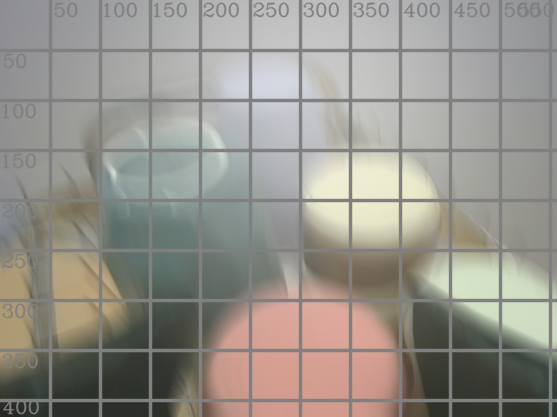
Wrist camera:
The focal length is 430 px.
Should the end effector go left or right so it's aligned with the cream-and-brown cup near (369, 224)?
Should be right.
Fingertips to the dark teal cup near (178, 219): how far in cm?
approx 5.3 cm
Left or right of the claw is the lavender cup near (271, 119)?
From what I can see, left.
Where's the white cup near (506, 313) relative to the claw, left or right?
Right.
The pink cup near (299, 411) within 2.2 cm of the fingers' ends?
nope
